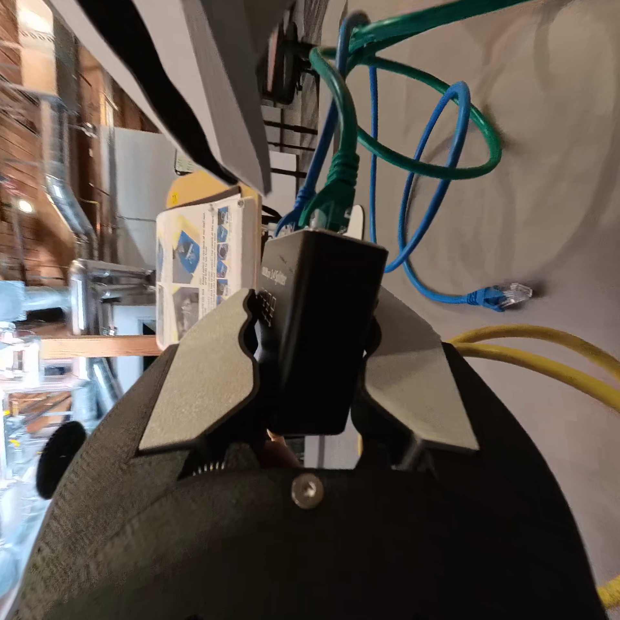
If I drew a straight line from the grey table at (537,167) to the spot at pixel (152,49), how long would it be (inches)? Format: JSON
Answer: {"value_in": 7.7}
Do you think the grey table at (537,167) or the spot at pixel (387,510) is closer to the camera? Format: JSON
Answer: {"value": "spot at pixel (387,510)"}
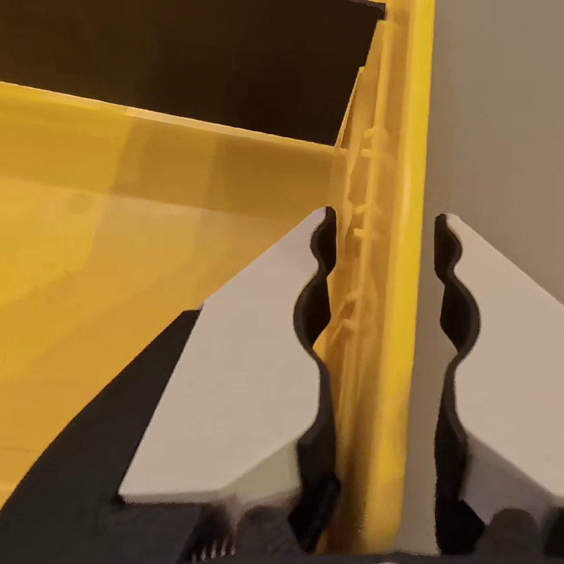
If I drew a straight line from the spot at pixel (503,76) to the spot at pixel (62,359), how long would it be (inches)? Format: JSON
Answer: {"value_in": 9.1}
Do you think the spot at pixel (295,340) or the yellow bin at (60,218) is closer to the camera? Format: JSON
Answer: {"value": "spot at pixel (295,340)"}
